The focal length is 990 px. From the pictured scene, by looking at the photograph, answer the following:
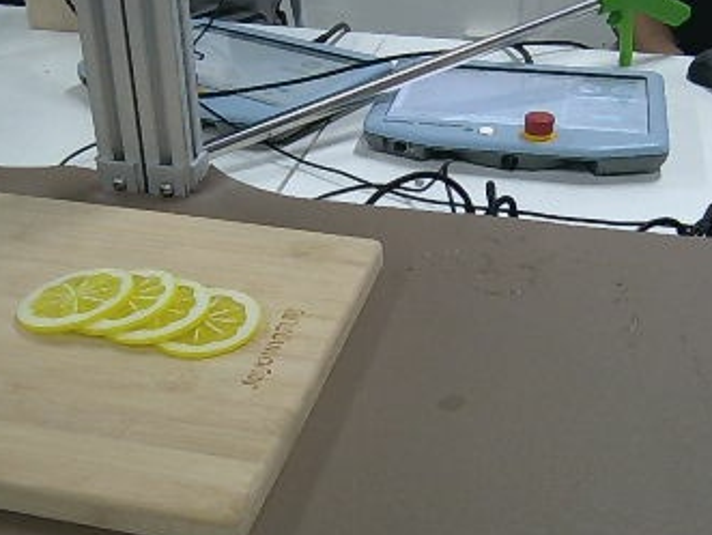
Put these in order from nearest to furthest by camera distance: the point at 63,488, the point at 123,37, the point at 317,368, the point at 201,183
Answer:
the point at 63,488 < the point at 317,368 < the point at 123,37 < the point at 201,183

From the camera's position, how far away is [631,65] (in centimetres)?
120.5

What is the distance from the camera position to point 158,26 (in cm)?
60.6

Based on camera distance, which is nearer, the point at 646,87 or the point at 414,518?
the point at 414,518

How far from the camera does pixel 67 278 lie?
543mm

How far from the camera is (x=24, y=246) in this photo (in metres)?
0.58

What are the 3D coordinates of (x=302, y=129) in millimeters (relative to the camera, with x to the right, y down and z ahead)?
(-54, -140, 1026)

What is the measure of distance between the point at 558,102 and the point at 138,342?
0.65 metres

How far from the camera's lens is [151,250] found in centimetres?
57.9

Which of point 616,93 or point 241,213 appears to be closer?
point 241,213

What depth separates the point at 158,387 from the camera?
0.47 metres

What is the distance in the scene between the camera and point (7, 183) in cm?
68.1

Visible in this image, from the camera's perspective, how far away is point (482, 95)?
40.89 inches

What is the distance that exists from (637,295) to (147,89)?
32.2 centimetres

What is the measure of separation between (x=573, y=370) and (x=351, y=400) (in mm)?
115

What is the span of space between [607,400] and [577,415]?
0.067 ft

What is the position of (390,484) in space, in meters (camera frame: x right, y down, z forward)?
(0.015, 0.095, 0.433)

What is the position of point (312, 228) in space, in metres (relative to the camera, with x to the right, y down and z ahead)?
(-0.027, -0.024, 0.629)

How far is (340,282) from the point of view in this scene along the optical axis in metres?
0.55

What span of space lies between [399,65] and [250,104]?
18.3cm

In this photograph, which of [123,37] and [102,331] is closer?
[102,331]

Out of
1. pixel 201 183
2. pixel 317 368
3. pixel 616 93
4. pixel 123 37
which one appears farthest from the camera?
pixel 616 93

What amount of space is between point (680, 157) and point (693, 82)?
222mm
